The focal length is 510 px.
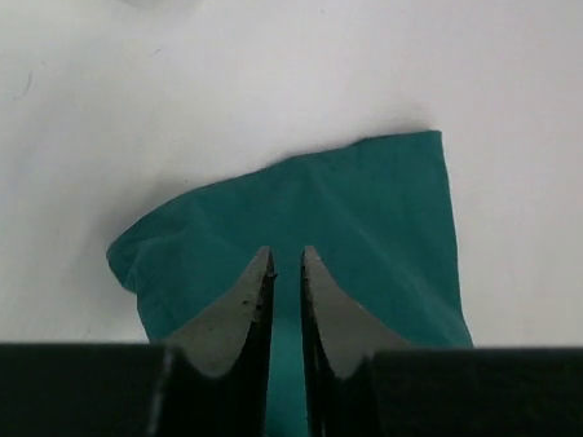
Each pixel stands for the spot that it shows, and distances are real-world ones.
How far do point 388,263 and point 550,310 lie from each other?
203mm

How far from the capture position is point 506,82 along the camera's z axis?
0.493 metres

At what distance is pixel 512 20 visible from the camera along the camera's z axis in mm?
505

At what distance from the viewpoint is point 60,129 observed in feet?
1.051

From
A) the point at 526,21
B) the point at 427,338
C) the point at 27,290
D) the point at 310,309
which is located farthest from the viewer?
the point at 526,21

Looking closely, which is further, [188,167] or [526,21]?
[526,21]

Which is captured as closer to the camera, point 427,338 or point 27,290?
point 27,290

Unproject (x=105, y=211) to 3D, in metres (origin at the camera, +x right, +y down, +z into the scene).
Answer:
(-0.123, -0.005, 0.328)

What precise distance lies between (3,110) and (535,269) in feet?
1.529

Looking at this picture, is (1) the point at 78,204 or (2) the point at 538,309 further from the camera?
(2) the point at 538,309

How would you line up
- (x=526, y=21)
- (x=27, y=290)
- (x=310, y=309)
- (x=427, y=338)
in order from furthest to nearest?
(x=526, y=21)
(x=427, y=338)
(x=27, y=290)
(x=310, y=309)

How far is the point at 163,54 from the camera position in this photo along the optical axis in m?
0.352

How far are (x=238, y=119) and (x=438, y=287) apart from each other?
0.708 feet

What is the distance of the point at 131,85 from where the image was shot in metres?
0.341

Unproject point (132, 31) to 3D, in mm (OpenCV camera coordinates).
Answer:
(-113, -131, 344)

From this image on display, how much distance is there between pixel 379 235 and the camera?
1.322 ft

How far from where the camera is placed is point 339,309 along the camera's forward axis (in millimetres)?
98

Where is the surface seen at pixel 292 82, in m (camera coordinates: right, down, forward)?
(0.000, -0.109, 0.395)

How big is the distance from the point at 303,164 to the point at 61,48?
0.610 feet

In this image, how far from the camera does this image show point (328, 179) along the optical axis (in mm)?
388

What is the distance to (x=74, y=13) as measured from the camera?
0.329 metres

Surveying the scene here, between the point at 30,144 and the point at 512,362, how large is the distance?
337mm

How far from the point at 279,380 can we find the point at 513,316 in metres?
0.243
